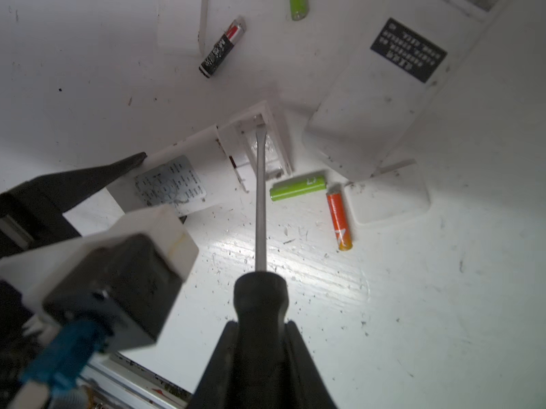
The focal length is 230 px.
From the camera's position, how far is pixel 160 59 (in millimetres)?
190

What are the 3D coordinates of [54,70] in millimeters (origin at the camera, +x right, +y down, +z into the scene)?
(-222, -128, 220)

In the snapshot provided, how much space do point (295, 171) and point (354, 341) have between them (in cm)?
14.3

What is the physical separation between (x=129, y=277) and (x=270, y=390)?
54 mm

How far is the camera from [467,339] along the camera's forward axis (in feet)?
0.578

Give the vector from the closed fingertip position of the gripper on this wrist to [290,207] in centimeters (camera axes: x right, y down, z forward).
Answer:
(2.0, -4.7, 9.3)

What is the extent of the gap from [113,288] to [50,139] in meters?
0.277

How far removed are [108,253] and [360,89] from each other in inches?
6.09

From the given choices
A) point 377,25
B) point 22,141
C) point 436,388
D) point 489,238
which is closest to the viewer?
point 377,25

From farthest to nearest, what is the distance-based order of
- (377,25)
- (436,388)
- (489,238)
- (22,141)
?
(22,141)
(436,388)
(489,238)
(377,25)

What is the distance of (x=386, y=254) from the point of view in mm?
178

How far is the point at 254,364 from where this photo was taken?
0.064 meters

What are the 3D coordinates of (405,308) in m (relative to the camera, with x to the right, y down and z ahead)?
(0.101, 0.074, 0.182)

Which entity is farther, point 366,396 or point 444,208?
point 366,396

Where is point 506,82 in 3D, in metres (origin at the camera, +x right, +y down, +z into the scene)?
(0.137, -0.068, 0.141)

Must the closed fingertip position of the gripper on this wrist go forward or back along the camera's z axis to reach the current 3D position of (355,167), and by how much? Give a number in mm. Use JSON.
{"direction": "forward", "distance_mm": 60}

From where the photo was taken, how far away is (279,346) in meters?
0.068

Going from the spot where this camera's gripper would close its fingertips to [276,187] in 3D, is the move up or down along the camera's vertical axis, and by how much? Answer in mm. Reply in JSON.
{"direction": "up", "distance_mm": 62}

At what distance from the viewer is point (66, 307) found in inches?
2.82

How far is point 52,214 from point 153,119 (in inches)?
4.56

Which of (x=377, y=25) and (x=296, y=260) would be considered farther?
(x=296, y=260)

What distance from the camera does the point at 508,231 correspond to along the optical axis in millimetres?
156

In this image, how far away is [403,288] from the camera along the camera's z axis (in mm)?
180

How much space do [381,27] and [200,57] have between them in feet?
0.430

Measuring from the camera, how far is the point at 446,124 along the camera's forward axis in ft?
0.499

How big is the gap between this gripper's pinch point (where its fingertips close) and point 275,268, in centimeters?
10.8

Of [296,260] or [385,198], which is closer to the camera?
[385,198]
